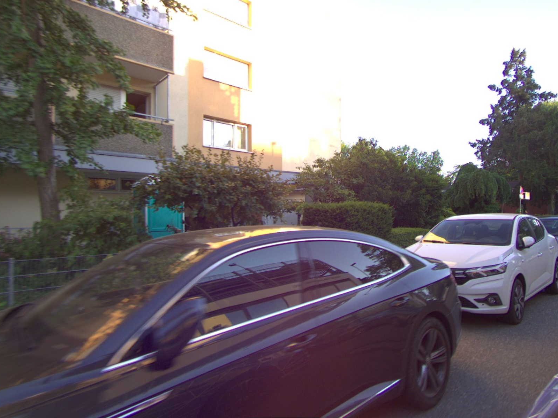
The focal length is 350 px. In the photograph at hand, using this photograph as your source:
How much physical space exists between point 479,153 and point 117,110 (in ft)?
148

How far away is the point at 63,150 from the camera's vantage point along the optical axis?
351 inches

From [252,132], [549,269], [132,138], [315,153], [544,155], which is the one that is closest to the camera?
[549,269]

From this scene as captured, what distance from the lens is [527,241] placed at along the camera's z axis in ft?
16.7

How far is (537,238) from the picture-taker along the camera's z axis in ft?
18.9

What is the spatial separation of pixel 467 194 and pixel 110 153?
35.0 meters

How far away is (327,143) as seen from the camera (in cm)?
2034

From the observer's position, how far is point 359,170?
13.0 meters

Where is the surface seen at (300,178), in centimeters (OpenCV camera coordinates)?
(73, -99, 1168)

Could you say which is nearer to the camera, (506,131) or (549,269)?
(549,269)

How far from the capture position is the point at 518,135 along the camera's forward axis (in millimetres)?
36286

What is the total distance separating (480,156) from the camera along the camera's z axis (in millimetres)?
41758

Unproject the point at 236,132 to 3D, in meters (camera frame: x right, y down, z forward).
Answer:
(-1.92, -3.31, 15.63)

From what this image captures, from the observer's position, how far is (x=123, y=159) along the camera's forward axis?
9.84m

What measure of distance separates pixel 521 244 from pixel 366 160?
7.64 meters

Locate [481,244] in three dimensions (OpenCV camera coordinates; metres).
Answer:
(3.03, 0.51, 5.13)

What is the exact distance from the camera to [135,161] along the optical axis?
32.9ft

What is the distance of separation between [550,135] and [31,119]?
42.1 m

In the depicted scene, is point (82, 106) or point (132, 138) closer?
point (82, 106)

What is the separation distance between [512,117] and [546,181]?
38.3 ft

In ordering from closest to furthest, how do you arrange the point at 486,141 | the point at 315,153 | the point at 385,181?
the point at 385,181, the point at 315,153, the point at 486,141

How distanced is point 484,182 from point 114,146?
3354 centimetres

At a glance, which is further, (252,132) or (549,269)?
(252,132)
